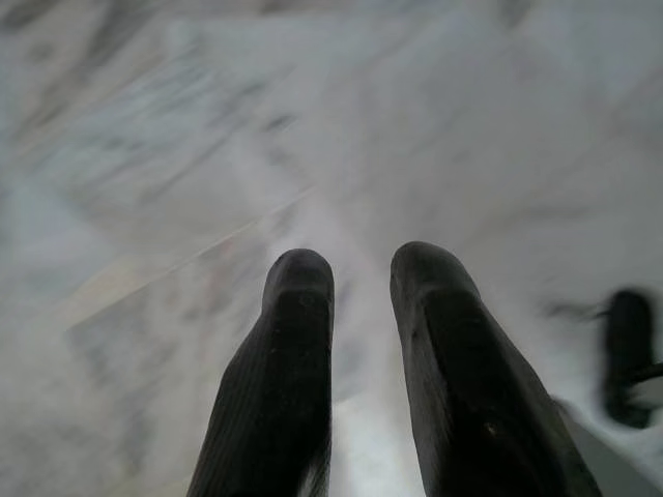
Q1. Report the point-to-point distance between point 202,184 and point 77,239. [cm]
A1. 28.7 cm

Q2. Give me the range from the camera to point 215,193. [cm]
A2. 71.8 cm

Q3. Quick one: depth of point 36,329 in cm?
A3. 80.8 cm

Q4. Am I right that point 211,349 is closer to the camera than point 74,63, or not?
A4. Yep

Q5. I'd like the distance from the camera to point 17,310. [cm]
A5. 81.6 cm

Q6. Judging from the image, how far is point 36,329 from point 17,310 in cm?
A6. 5.8 cm

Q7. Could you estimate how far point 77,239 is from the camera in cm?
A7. 80.3 cm

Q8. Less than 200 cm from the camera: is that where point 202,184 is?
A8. Yep

